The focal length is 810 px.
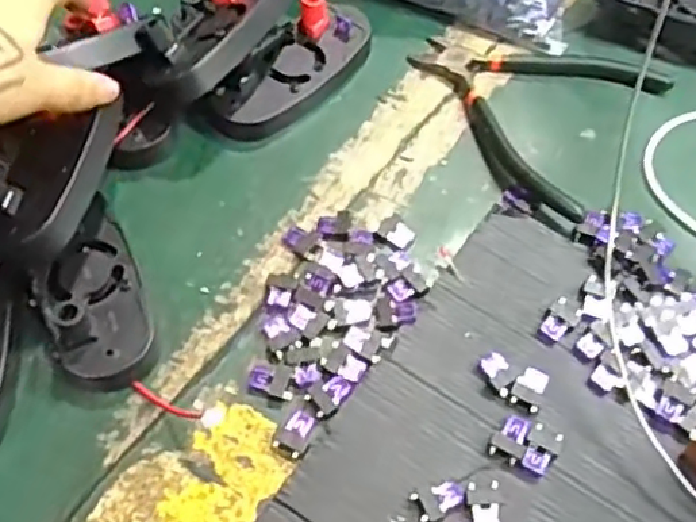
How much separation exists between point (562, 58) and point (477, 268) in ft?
0.529

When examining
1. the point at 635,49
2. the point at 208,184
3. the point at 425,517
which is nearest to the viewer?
the point at 425,517

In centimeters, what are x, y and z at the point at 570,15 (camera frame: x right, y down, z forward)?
(14.4, -15.8, 51.2)

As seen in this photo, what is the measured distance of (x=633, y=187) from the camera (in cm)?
44.1

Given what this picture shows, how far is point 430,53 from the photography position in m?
0.496

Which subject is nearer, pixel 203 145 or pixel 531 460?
pixel 531 460

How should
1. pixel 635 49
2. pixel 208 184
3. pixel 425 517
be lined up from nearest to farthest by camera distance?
pixel 425 517, pixel 208 184, pixel 635 49

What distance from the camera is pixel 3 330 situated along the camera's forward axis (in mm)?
385

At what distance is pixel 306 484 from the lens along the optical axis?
0.357 m

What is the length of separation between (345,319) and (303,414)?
5.2 centimetres

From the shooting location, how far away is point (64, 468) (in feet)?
1.196

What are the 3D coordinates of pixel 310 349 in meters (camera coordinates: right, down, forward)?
(-0.018, 0.043, 0.390)

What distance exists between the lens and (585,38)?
0.506 meters

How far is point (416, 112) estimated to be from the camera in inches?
18.71

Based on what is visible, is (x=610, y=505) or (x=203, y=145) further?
(x=203, y=145)

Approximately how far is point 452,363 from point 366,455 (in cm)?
6.2

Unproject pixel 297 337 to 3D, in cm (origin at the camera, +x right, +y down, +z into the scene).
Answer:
(-2.4, 3.7, 39.2)

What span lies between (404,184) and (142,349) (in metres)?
0.167

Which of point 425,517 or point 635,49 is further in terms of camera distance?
point 635,49

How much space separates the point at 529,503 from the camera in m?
0.353

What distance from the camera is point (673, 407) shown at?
1.217 feet

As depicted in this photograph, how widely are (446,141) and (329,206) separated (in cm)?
8.3

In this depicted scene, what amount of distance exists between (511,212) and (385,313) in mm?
91
